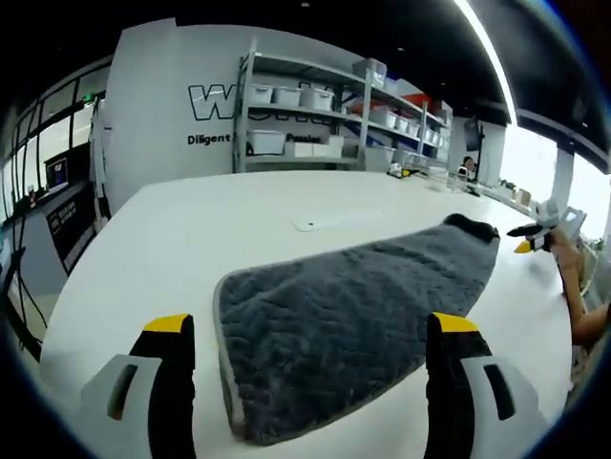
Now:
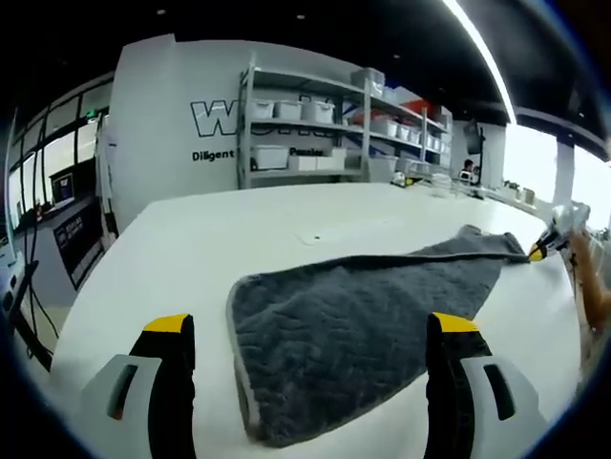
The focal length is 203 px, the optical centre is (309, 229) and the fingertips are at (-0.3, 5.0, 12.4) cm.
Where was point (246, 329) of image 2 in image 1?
[232, 318]
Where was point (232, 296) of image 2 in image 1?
[220, 284]
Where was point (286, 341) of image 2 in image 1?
[274, 333]
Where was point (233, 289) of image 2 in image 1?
[221, 276]
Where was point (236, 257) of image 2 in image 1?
[227, 244]
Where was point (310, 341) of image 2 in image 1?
[299, 334]
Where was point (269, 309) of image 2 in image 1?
[257, 297]
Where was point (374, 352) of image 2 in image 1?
[366, 347]
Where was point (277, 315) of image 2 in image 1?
[265, 303]
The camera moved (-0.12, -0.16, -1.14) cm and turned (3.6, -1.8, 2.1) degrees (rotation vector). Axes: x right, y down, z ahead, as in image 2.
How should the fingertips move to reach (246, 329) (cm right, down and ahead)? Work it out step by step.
Same point in image 1: (232, 318)
Lens distortion: too large to triangulate
Depth ≈ 17.7 cm
Right of the camera ≈ -6.2 cm
Down from the camera ≈ 9.9 cm
From the fingertips = (right, down, depth) − fingertips = (-6.2, 9.9, 17.7) − (-0.3, 5.0, 12.4) = (-5.9, 4.9, 5.3) cm
If I closed now, would that point be between the fingertips? no
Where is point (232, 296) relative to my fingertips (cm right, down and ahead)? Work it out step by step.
Same point in image 1: (220, 284)
Lens distortion: small
Corrected for the turn = (220, 284) rotated by (-3.6, 1.8, -2.1) degrees = (228, 300)
Parallax in x = 228 − 232 = -4 px, too small to triangulate
Depth ≈ 21.6 cm
Right of the camera ≈ -9.0 cm
Down from the camera ≈ 7.9 cm
From the fingertips = (right, down, depth) − fingertips = (-9.0, 7.9, 21.6) − (-0.3, 5.0, 12.4) = (-8.7, 2.9, 9.2) cm
If I closed now, would that point be between the fingertips? no
